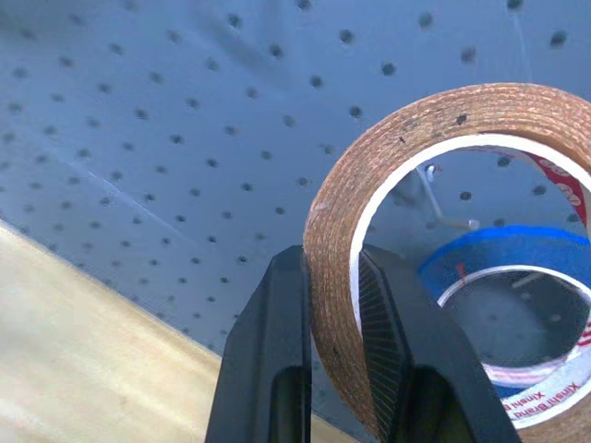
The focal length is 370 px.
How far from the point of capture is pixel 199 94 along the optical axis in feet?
0.62

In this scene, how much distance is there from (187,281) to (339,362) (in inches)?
7.30

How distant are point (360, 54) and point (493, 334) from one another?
146 millimetres

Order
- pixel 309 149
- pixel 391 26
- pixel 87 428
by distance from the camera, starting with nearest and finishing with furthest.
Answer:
pixel 391 26, pixel 309 149, pixel 87 428

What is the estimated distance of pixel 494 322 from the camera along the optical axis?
0.17 m

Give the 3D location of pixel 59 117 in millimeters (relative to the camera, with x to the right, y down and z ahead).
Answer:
(-136, -61, 212)

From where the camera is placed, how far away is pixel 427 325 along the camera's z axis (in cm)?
6.5

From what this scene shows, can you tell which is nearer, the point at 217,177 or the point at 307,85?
the point at 307,85

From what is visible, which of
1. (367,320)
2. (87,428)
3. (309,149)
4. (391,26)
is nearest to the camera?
(367,320)

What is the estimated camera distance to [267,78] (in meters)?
0.18

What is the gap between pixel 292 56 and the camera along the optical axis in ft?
0.56

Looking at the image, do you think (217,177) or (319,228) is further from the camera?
(217,177)

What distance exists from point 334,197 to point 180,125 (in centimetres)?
13.5

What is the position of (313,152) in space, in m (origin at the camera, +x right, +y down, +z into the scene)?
(0.012, -0.035, 0.189)

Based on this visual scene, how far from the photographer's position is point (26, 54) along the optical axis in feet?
0.65

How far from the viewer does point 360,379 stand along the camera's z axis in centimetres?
8.7

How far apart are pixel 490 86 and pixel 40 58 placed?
0.730ft

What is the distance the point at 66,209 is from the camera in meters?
0.24

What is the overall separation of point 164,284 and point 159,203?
67mm

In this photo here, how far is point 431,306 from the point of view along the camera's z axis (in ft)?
0.23

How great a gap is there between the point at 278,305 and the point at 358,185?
40mm

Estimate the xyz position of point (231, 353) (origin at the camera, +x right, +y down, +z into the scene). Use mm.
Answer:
(-10, 23, 64)

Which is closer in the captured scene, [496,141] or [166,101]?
[496,141]
